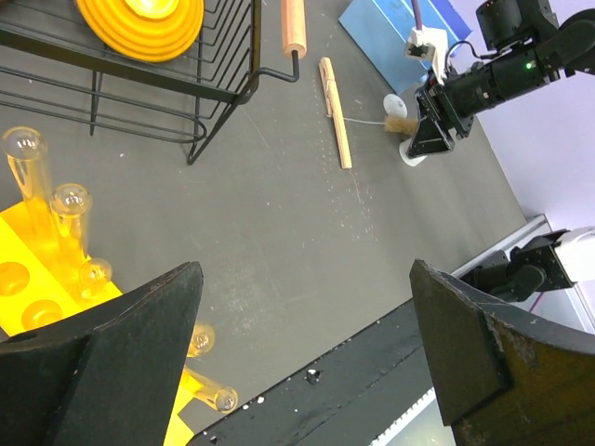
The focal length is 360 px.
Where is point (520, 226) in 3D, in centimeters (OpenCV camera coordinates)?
(44.3, 0.5, 73.2)

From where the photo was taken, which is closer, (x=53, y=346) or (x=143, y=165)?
(x=53, y=346)

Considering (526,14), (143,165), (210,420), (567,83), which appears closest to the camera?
(210,420)

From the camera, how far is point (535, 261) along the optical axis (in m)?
0.490

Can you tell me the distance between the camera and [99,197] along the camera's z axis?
353mm

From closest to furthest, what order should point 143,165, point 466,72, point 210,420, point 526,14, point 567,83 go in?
point 210,420
point 143,165
point 526,14
point 466,72
point 567,83

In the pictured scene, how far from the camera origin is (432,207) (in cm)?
60.4

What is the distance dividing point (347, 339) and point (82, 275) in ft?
0.993

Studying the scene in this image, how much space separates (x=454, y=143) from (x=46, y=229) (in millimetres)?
505

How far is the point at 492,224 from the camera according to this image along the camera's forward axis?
68.3cm

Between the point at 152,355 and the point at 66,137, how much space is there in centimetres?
33.4

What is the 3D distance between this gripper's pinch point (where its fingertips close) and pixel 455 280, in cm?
5.8

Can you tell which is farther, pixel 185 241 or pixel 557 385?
pixel 185 241

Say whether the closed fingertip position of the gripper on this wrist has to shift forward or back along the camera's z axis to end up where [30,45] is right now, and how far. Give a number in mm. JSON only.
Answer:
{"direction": "forward", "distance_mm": 76}

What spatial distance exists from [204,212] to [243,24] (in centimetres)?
28.8

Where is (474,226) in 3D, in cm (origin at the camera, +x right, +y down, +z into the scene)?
(31.0, 0.5, 65.0)

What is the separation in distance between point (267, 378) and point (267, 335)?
0.144 ft

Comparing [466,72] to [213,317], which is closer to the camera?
[213,317]

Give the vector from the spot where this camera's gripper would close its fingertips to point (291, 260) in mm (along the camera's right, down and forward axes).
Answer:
(-14, 26, 292)

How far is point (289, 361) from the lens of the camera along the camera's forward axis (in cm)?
40.3

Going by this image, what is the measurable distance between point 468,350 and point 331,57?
0.573 meters

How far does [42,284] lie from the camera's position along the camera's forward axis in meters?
0.237

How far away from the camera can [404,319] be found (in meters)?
0.503

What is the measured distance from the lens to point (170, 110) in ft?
1.351

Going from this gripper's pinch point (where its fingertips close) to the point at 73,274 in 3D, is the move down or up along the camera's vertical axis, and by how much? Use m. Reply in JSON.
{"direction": "down", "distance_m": 0.025}

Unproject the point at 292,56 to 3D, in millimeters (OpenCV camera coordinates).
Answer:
(-7, -127, 274)

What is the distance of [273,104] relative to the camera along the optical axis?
49.6 cm
